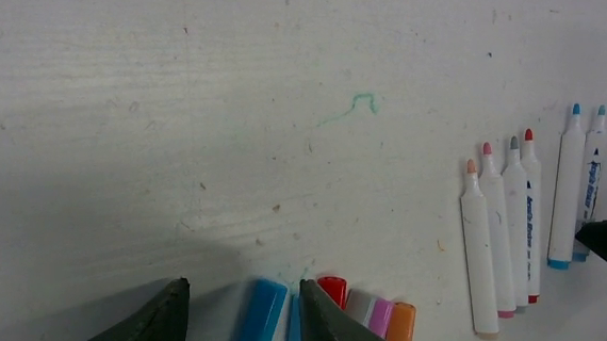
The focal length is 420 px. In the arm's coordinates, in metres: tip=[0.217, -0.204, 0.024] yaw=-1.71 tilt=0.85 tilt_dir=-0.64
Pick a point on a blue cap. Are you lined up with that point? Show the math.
Blue cap: at (262, 318)
Where the gripper would land if it went straight down: (229, 275)
Offset right in the image ≈ 0.011 m
Offset up in the image ≈ -0.017 m
Image right, in the arm's axes = (cos(yaw), sin(yaw)) = (cos(-1.71), sin(-1.71)) = (-0.139, -0.990)
Image up, in the arm's axes = (-sin(yaw), cos(yaw)) = (0.990, -0.139)
Move = offset right × image right + offset up × image up = 0.011 × (-0.139, -0.990) + (-0.017) × (0.990, -0.139) = (-0.018, -0.009) m
New position = tip + move = (0.217, -0.204) + (-0.018, -0.009) = (0.199, -0.213) m
Length of the move = √((-0.018)² + (-0.009)²) = 0.02012 m
Lined up (within 0.02 m)? 0.02012 ≥ 0.02, so no
